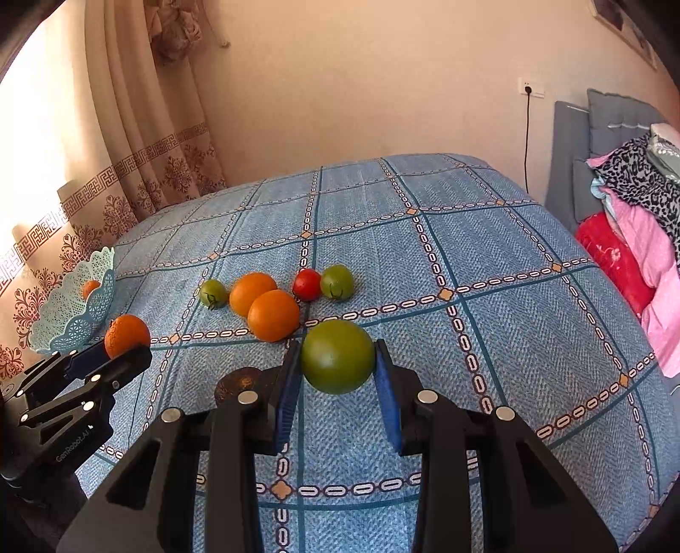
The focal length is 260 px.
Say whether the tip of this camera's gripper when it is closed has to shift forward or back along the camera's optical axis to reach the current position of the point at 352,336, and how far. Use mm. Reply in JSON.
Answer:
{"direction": "back", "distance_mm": 25}

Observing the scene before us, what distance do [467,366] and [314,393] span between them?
0.101 m

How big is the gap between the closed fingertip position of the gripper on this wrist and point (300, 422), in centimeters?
6.1

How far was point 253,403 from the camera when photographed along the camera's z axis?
7.1 cm

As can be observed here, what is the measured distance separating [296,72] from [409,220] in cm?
95.6

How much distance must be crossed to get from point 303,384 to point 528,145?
1438 millimetres

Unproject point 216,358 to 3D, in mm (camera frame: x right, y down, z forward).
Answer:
(-101, 65, 194)

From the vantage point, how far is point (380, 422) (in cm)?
13.9

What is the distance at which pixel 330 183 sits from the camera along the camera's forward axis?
0.417 m

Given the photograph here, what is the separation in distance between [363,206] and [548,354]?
267 mm

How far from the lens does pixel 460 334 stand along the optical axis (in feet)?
0.543

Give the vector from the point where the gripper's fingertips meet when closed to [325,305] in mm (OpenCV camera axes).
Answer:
(-11, -15, 89)

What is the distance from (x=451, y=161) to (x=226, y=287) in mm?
418

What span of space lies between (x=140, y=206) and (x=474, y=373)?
81.7cm

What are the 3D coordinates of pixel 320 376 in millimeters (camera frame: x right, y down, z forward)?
(-7, 39, 101)

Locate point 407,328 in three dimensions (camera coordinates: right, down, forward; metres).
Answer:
(0.050, 0.035, 0.183)

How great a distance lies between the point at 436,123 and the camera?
0.925 m

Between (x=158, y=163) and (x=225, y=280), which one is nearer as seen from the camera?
(x=225, y=280)

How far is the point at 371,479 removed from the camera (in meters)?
0.113

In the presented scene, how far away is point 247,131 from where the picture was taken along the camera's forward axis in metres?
0.953

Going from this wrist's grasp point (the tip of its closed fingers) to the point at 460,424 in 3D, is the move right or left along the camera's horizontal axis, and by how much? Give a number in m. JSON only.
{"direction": "right", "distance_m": 0.033}

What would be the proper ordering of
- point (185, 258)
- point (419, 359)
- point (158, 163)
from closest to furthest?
point (419, 359) < point (185, 258) < point (158, 163)

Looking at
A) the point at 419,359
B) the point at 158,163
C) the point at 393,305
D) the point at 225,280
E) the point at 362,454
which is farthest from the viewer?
the point at 158,163

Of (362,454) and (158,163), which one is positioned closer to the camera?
(362,454)

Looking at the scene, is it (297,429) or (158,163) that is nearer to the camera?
(297,429)

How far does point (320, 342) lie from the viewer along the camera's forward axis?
105 mm

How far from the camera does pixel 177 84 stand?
0.701 m
